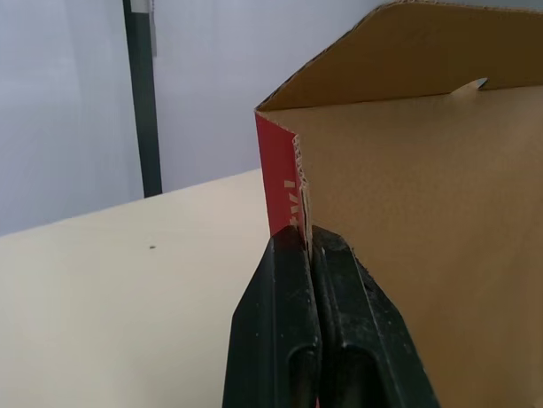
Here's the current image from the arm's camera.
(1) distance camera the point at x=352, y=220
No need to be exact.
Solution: About 12 cm from the camera.
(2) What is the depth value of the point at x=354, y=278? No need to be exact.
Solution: 7 cm from the camera.
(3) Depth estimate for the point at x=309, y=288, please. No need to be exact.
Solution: About 7 cm.
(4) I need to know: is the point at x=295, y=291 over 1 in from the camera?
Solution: yes
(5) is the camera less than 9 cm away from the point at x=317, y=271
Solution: yes
